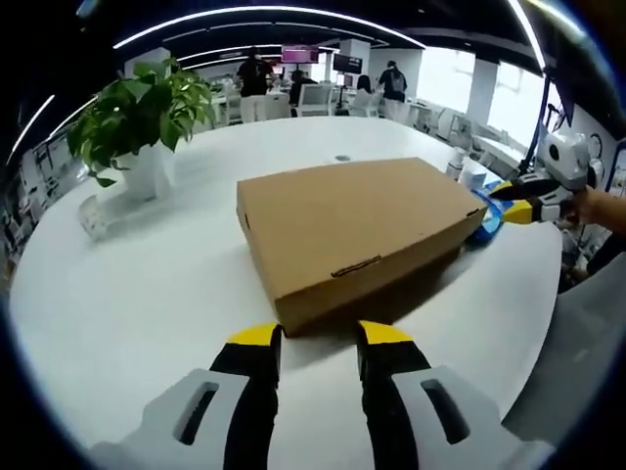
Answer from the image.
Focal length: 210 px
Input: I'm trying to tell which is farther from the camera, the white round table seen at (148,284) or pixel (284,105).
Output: Probably pixel (284,105).
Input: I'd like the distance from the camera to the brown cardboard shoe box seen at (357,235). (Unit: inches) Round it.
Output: Depth: 7 inches.
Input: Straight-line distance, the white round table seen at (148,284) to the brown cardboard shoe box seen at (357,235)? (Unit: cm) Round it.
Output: Looks like 28 centimeters.
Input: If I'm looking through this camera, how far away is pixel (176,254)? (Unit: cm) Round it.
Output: The depth is 25 centimeters.
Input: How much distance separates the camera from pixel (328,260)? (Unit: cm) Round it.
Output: That's 14 centimeters.
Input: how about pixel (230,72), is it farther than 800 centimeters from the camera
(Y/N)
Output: N
